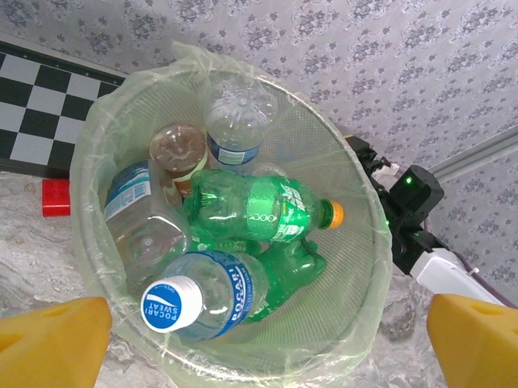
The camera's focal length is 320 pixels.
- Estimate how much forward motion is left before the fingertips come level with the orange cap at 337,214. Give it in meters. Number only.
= 0.221
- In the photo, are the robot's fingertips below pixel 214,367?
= no
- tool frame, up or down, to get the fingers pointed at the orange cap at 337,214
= down
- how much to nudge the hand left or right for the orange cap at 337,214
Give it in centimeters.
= right: 7.3
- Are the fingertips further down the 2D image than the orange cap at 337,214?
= yes
